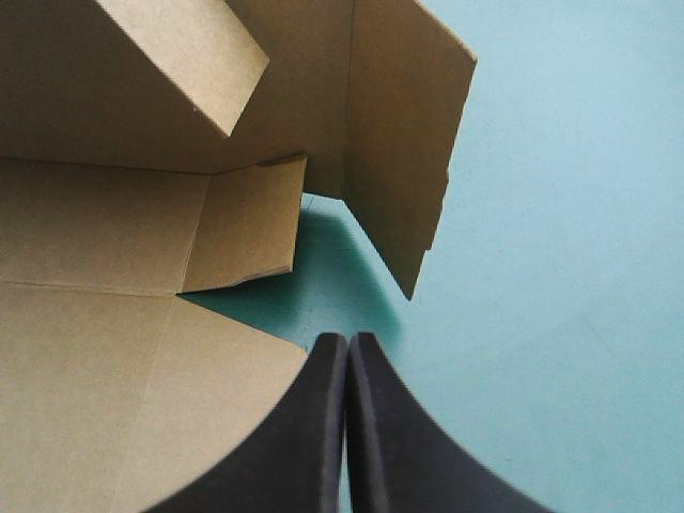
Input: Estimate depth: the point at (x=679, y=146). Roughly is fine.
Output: 18 in
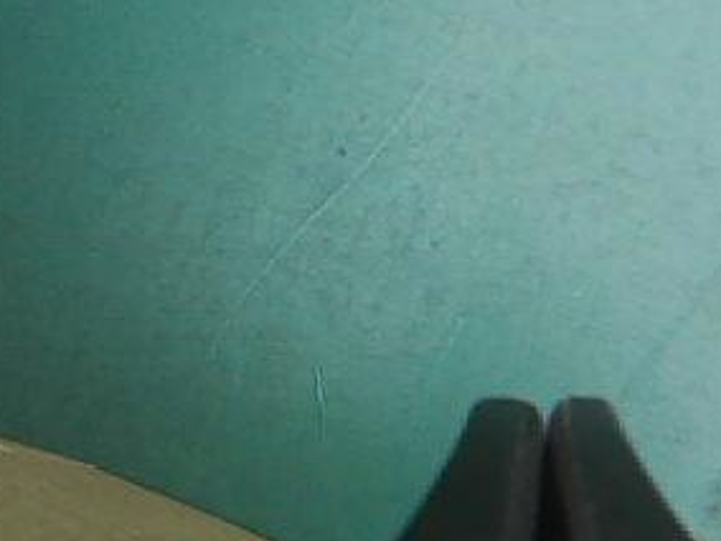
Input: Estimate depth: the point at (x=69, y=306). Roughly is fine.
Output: 12 in
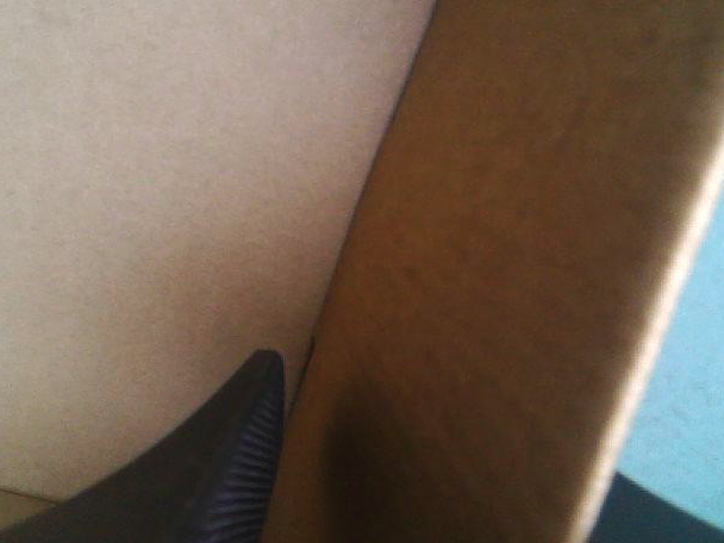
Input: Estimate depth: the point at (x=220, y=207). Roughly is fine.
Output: 6 in
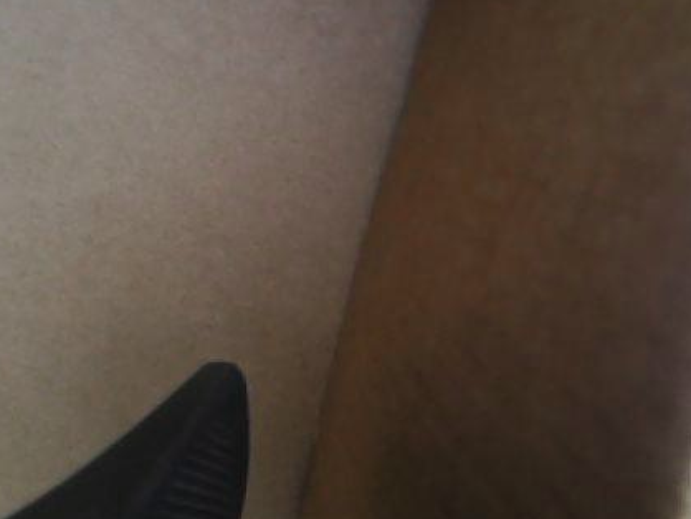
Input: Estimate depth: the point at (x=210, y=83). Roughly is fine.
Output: 6 in
